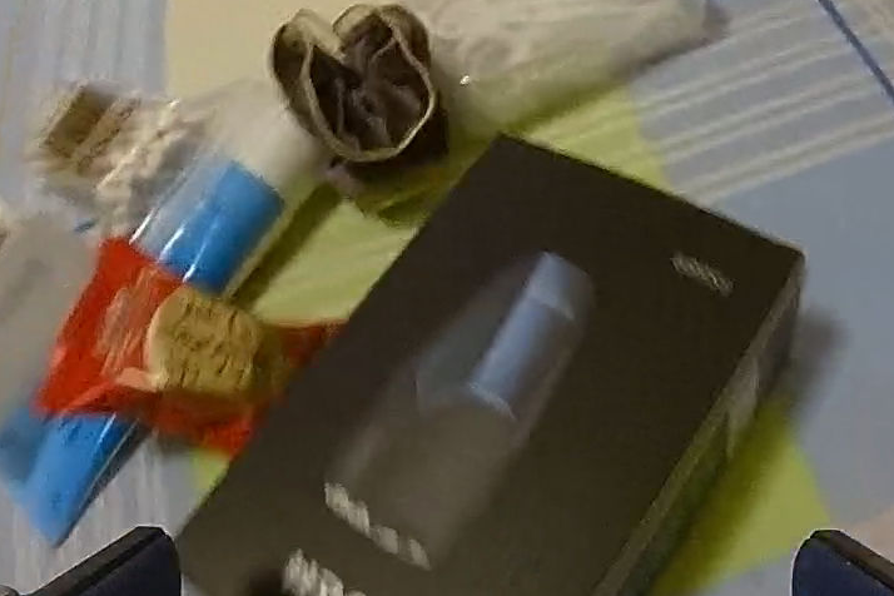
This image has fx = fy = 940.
**Question:** Which of these two is further from the camera: the dark hair scrunchie located at (366,87), the black box located at (516,450)?
**Answer:** the dark hair scrunchie

**Question:** Can I get the width of the dark hair scrunchie located at (366,87)?
**Answer:** approximately 41 mm

